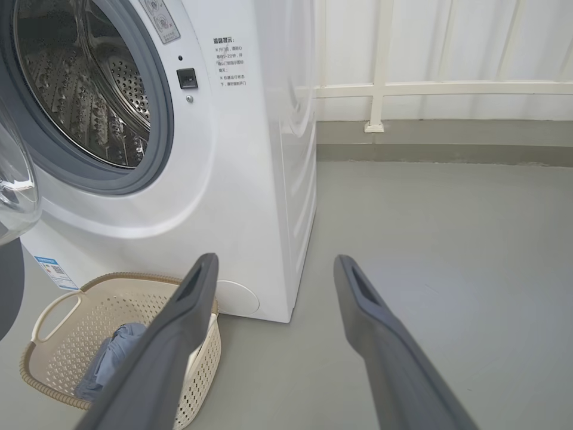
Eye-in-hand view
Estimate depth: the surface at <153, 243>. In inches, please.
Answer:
Its depth is about 19.2 in.
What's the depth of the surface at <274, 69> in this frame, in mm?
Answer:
About 327 mm.
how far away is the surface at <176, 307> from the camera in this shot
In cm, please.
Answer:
About 7.3 cm.
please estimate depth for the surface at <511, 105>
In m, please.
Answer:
About 1.110 m.
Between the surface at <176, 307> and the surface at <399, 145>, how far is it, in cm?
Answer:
It's about 109.2 cm.
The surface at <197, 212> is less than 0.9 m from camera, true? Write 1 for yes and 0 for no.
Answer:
1
